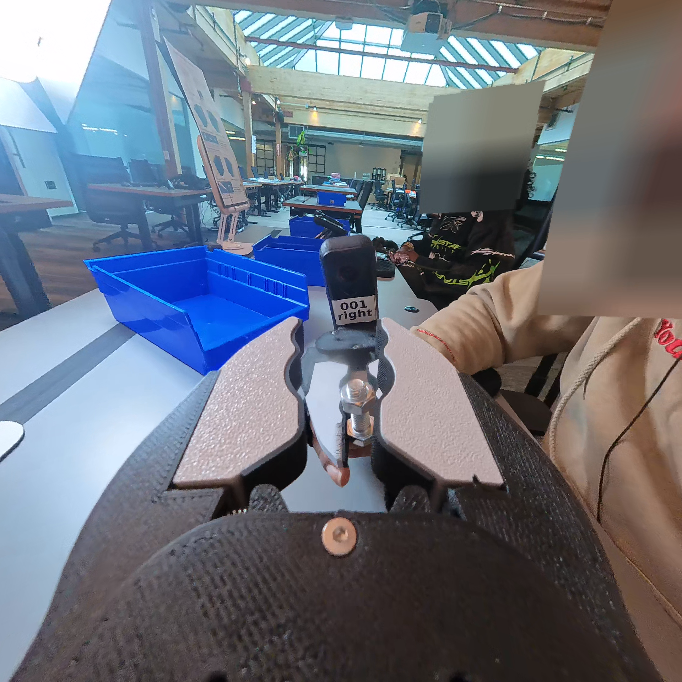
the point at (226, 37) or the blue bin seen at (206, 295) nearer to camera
the blue bin seen at (206, 295)

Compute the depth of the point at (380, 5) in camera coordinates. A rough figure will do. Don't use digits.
three hundred sixty-three centimetres

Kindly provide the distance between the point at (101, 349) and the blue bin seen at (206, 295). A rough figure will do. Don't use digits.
twenty-four centimetres

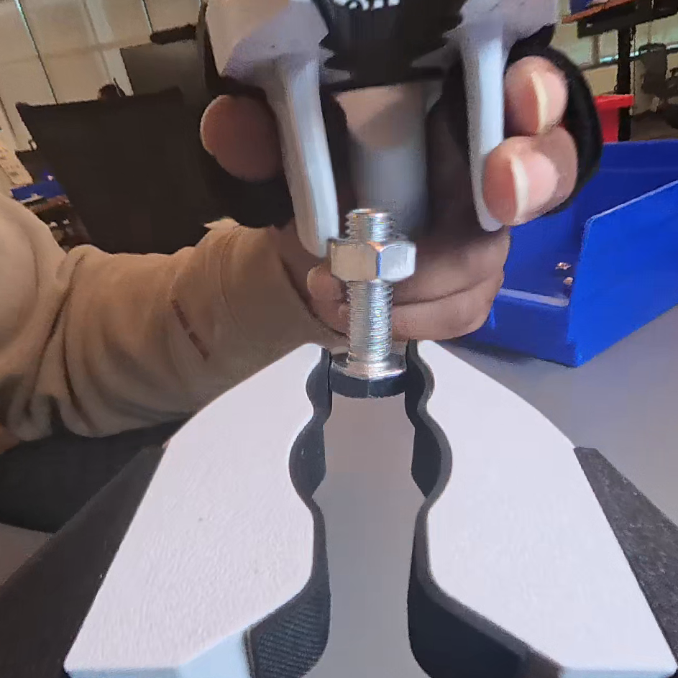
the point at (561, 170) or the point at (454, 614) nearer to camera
the point at (454, 614)

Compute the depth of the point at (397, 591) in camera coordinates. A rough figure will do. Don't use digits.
twenty-four centimetres

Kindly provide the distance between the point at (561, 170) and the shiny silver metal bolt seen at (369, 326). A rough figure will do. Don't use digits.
six centimetres

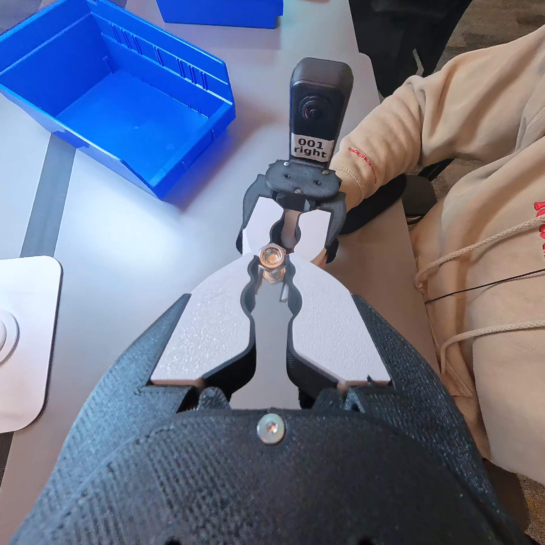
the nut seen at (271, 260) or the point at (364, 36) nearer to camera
the nut seen at (271, 260)

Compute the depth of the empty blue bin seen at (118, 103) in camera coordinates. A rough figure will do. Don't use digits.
forty-three centimetres

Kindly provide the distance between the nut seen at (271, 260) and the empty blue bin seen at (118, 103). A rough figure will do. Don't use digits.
fifty-one centimetres

